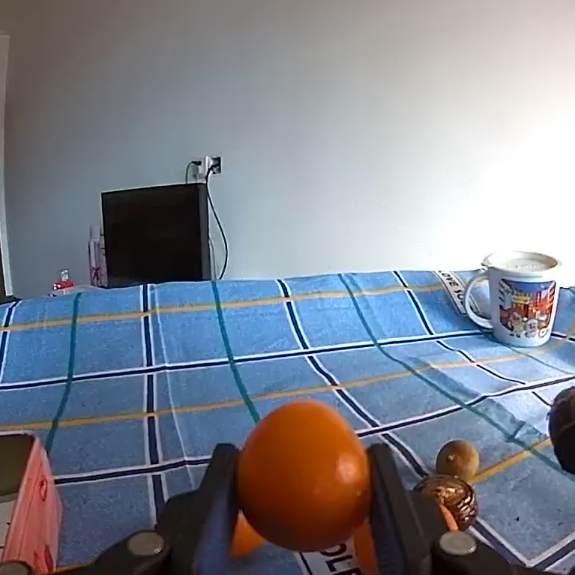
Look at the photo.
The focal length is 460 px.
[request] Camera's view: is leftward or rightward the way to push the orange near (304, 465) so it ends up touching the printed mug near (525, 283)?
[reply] rightward
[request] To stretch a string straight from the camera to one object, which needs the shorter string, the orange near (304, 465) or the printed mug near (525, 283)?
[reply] the orange
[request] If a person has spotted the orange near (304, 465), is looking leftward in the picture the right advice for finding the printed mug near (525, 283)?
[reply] no
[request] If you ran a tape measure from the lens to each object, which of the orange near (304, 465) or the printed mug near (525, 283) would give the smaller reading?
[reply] the orange
